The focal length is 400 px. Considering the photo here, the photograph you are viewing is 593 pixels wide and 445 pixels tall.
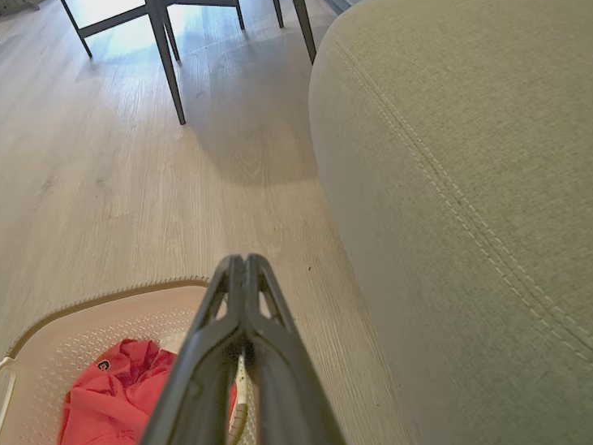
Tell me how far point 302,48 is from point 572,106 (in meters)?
1.086

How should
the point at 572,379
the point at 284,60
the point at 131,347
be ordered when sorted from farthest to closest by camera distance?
the point at 284,60
the point at 131,347
the point at 572,379

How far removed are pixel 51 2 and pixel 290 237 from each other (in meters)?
3.079

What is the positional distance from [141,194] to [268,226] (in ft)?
1.111

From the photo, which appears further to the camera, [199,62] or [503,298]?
[199,62]

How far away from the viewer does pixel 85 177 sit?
0.964m

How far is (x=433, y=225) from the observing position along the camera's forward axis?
11.18 inches

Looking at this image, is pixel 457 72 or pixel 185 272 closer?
pixel 457 72

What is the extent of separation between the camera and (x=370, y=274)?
1.358 ft

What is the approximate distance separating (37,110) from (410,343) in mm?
1530

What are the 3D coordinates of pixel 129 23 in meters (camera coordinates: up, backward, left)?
(0.978, -1.810, 0.817)

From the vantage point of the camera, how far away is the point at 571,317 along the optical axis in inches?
8.43

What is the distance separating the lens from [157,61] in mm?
1408

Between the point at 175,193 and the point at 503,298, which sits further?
the point at 175,193

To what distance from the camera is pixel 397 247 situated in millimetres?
325

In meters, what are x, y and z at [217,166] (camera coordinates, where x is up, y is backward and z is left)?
(0.130, -0.894, 0.181)

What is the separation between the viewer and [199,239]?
741 mm

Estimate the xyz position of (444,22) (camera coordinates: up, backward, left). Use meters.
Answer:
(0.182, -0.370, -0.133)

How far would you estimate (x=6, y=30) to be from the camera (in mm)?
2332

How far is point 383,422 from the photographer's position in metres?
0.494

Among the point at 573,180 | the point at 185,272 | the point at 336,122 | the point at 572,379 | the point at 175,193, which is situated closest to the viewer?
the point at 572,379

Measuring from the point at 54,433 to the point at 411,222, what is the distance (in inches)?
19.52

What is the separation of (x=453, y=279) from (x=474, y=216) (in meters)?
0.041
